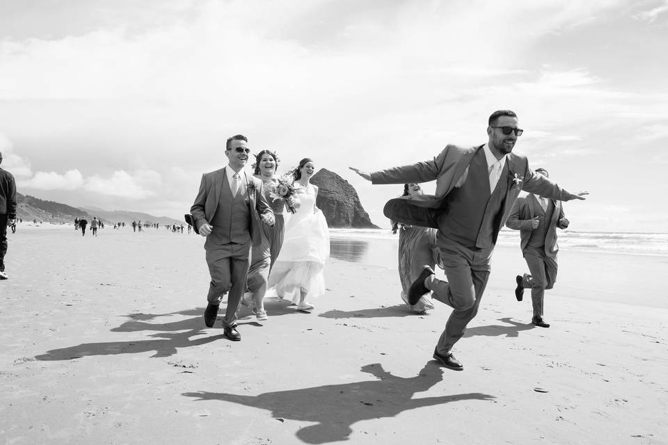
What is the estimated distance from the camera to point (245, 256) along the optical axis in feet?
17.6

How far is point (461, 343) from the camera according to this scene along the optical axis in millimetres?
5414

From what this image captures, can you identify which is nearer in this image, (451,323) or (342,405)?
(342,405)

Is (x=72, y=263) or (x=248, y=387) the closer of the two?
(x=248, y=387)

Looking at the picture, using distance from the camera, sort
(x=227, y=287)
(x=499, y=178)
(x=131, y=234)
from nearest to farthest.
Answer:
(x=499, y=178) < (x=227, y=287) < (x=131, y=234)

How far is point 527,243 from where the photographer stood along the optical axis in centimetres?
715

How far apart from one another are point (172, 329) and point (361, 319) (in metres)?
2.51

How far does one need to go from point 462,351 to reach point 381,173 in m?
2.25

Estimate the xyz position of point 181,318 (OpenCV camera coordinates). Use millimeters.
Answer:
(-2037, 1276, 6289)

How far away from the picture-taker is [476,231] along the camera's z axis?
4.18 metres

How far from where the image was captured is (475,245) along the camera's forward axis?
4.19 meters

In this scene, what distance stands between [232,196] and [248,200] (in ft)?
0.59

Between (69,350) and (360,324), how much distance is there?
11.1ft

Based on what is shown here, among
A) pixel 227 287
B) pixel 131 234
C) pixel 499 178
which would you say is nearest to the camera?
pixel 499 178

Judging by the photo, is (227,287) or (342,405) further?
(227,287)

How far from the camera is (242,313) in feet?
22.2

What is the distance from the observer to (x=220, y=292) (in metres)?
5.26

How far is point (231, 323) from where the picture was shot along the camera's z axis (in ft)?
17.1

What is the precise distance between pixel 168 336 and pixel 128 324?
0.82 meters

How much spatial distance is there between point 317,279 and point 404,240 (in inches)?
62.8

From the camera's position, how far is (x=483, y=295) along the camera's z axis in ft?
30.1

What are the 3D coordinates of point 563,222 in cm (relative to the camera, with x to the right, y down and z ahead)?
(344, -1, 707)

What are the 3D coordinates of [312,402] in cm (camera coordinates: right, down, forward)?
(-15, 131, 344)
